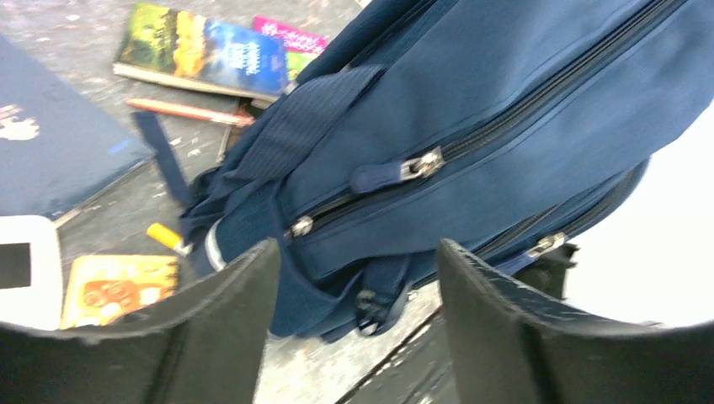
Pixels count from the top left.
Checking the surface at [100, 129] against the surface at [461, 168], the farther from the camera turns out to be the surface at [100, 129].
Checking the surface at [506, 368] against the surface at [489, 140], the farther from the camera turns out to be the surface at [489, 140].
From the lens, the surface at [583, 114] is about 8 in away.
